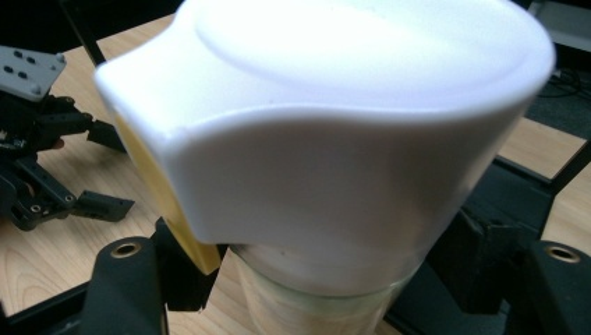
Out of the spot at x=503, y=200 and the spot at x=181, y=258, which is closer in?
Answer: spot at x=181, y=258
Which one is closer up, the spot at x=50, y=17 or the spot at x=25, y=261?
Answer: spot at x=25, y=261
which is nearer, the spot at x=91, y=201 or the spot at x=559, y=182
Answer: spot at x=91, y=201
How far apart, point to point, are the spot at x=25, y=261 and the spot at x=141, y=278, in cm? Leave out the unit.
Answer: 22.6
